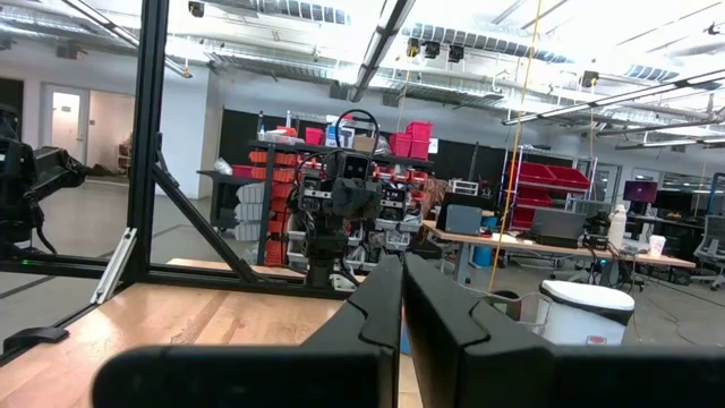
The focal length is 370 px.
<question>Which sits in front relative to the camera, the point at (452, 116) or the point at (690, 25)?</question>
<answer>point at (690, 25)</answer>
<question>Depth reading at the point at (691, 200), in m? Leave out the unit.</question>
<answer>4.92</answer>
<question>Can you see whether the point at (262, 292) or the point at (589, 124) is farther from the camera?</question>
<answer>point at (589, 124)</answer>
